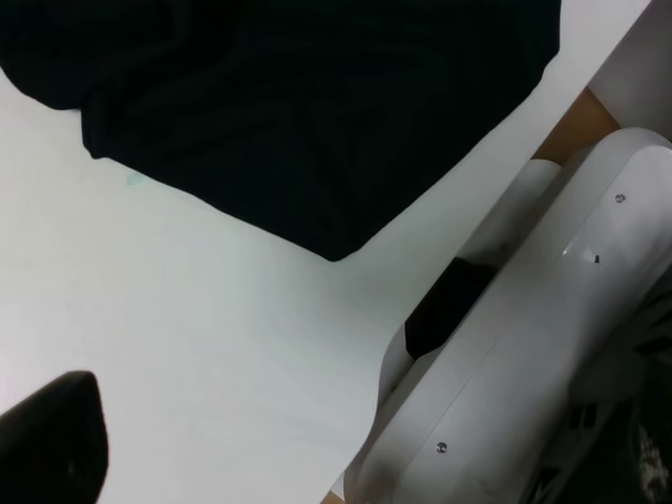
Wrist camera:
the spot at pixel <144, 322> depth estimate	13 inches
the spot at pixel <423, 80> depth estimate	15 inches
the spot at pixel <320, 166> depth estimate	14 inches
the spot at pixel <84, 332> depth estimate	13 inches
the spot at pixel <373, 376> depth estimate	14 inches
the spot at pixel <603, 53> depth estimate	17 inches
